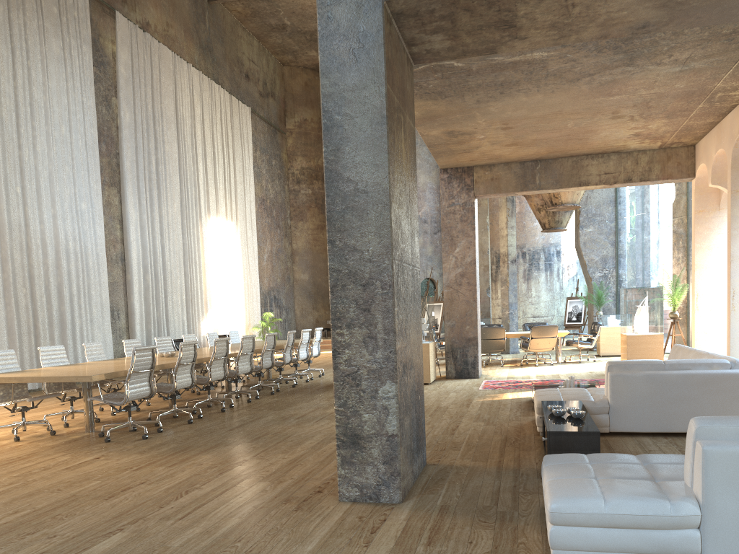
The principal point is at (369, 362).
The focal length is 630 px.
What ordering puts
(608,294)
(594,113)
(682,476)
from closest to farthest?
(682,476)
(594,113)
(608,294)

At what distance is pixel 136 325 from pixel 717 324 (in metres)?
12.6

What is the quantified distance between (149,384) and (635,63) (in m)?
6.43

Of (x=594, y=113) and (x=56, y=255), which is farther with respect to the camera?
(x=56, y=255)

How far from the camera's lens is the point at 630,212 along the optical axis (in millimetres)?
54314

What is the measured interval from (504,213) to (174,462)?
13.6 meters

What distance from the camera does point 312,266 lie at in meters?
27.0

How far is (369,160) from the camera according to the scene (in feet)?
13.5

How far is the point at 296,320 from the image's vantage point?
88.3ft

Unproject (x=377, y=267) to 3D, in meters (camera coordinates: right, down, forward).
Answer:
(0.05, -0.63, 4.17)

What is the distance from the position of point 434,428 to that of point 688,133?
6645 millimetres

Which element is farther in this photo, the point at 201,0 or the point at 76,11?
the point at 201,0

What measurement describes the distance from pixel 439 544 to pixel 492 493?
1057 mm

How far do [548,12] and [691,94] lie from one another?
4.73 meters

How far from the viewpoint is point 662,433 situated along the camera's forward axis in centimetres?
621

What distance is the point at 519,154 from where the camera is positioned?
10.7 metres

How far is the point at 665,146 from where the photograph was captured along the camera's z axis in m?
10.5

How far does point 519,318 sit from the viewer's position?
964 inches

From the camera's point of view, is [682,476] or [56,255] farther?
[56,255]

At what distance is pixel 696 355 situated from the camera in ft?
23.3

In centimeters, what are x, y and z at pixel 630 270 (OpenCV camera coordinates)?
(2118, -752, 5150)

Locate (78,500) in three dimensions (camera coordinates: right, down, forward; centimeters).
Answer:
(-214, 101, 467)

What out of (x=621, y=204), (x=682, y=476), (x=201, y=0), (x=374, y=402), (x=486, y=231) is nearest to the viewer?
(x=682, y=476)
